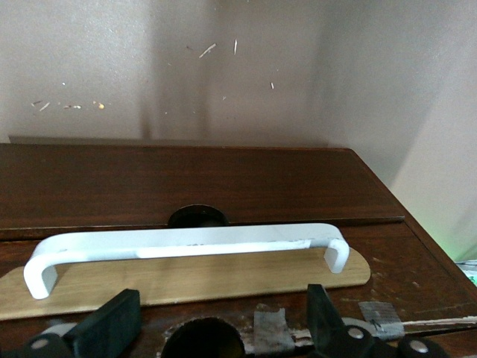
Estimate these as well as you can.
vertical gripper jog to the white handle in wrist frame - Up 4 centimeters
